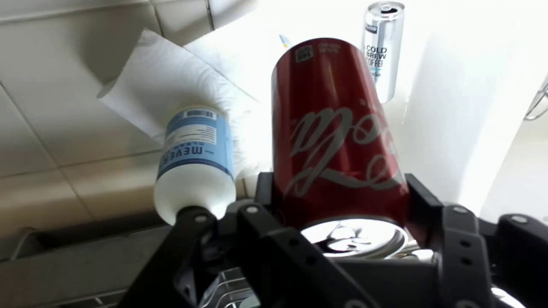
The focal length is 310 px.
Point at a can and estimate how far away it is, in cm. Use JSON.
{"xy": [341, 191], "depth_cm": 12.6}
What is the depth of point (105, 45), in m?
0.281
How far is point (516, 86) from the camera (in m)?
0.397
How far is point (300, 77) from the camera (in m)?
0.167
